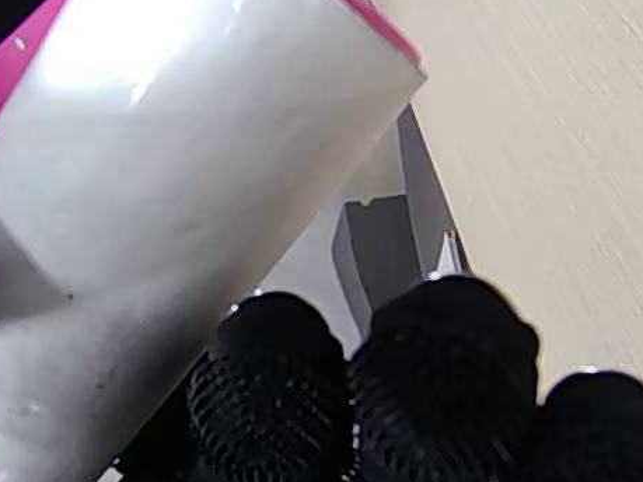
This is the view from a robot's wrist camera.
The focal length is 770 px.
Camera distance of the point at [198, 153]? A rough figure will do.
=> 94 mm
Please report the distance between the lens and the point at [453, 342]. A rough figure will do.
=> 90 mm
What is the direct line distance between the point at [198, 153] and the point at [453, 342]? A rough figure will do.
=> 38 mm
Determine whether the point at [568, 254] is located at a distance greater than 840 mm from the camera. True or false?
=> False
Depth to the point at [198, 49], please. A rough figure will do.
=> 89 mm
What distance is the point at [406, 390] from the camera at? A rough figure will do.
=> 90 mm
How far away does the point at [399, 451] sit from the point where this was shot? A rough figure will do.
=> 91 mm
